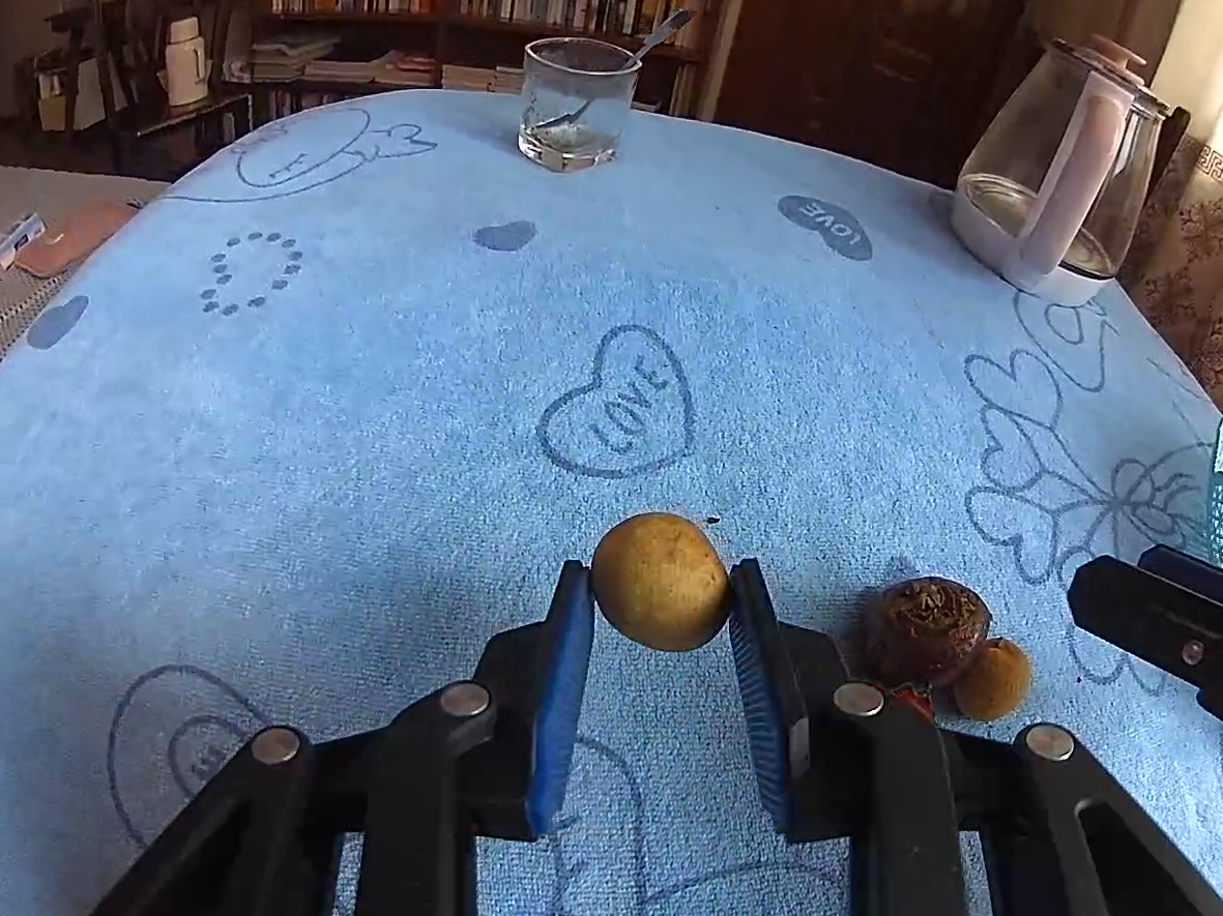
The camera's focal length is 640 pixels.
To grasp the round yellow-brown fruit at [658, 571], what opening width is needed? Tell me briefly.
2.5 cm wide.
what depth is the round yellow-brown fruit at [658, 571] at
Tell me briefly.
Roughly 11.0 cm from the viewpoint.
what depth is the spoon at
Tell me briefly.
I'd say 32.1 cm.
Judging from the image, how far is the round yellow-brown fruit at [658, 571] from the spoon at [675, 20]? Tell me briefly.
About 33.3 cm.
